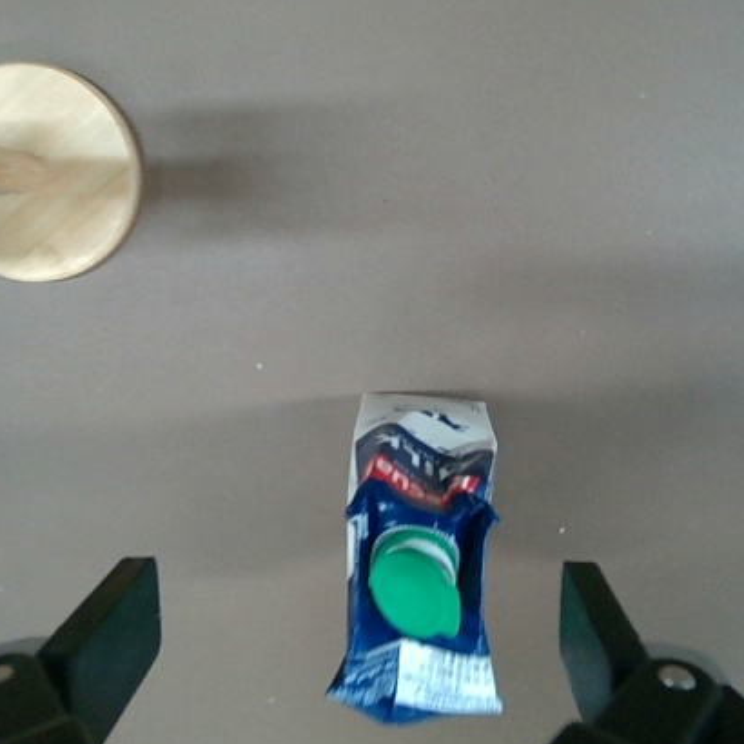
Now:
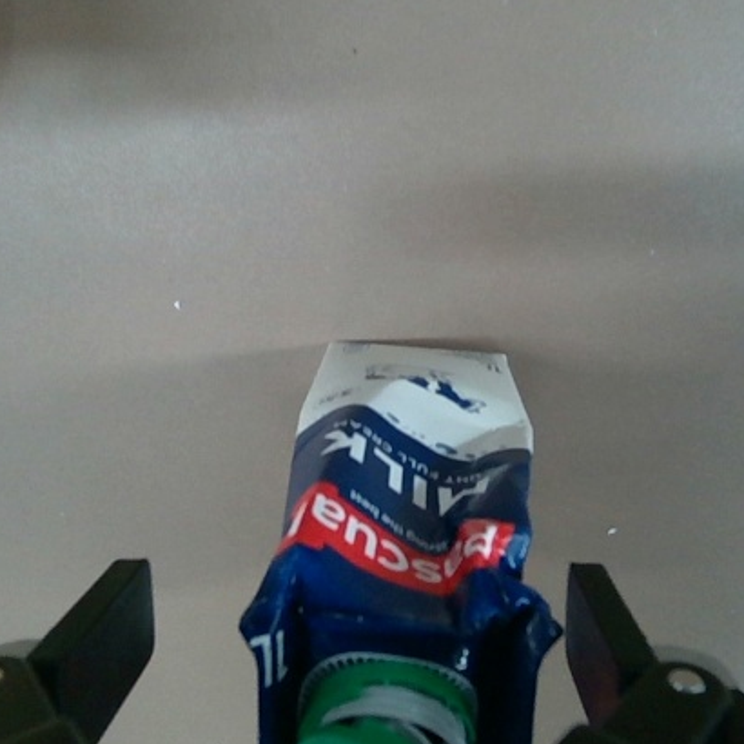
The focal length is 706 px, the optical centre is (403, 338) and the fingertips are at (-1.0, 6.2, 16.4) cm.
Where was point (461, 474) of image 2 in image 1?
[452, 462]
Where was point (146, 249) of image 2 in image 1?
[240, 328]
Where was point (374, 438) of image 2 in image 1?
[403, 439]
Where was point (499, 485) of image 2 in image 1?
[474, 465]
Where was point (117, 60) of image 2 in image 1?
[227, 206]
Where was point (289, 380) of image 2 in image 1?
[334, 419]
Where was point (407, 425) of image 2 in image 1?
[420, 435]
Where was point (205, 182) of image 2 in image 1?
[283, 284]
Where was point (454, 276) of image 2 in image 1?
[451, 347]
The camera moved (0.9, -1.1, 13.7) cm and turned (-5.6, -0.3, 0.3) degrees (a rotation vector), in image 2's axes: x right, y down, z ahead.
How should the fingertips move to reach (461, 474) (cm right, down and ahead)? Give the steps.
In image 1: (452, 462)
Lens distortion: small
Without the rotation = (452, 462) rotated by (5.6, 0.3, -0.3) degrees = (456, 392)
Parallax in y = 392 - 474 = -82 px
Pixels from centre = 392 - 338 = 54 px
Depth = (focal length * move down - pixels from centre * move ahead) / parallax = (706 * (-1.1) - 54 * 13.7) / (-82) = (-776.6 - 739.8) / (-82) = -1516.4 / (-82) = 18.5 cm
Right of the camera = (x - centre x) * depth / focal length = (461 - 403) * 18.5 / 706 = 1.5 cm
Down from the camera = (y - centre y) * depth / focal length = (474 - 338) * 18.5 / 706 = 3.6 cm
From the fingertips = (right, down, depth) - fingertips = (1.5, 3.6, 18.5) - (-1.0, 6.2, 16.4) = (2.5, -2.6, 2.1) cm
Between the fingers? no
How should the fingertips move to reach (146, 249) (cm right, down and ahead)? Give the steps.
In image 1: (240, 328)
Lens distortion: small
Without the rotation = (240, 328) rotated by (5.6, 0.3, -0.3) degrees = (243, 260)
Parallax in x = 243 - 146 = 97 px
Pixels from centre = 243 - 403 = -160 px
Depth = (focal length * move right - pixels from centre * move ahead) / parallax = (706 * 0.9 - (-160) * 13.7) / 97 = (635.4 - (-2192)) / 97 = 2827.4 / 97 = 29.1 cm
Right of the camera = (x - centre x) * depth / focal length = (146 - 403) * 29.1 / 706 = -10.6 cm
Down from the camera = (y - centre y) * depth / focal length = (249 - 338) * 29.1 / 706 = -3.7 cm
From the fingertips = (right, down, depth) - fingertips = (-10.6, -3.7, 29.1) - (-1.0, 6.2, 16.4) = (-9.6, -9.9, 12.7) cm
Between the fingers? no
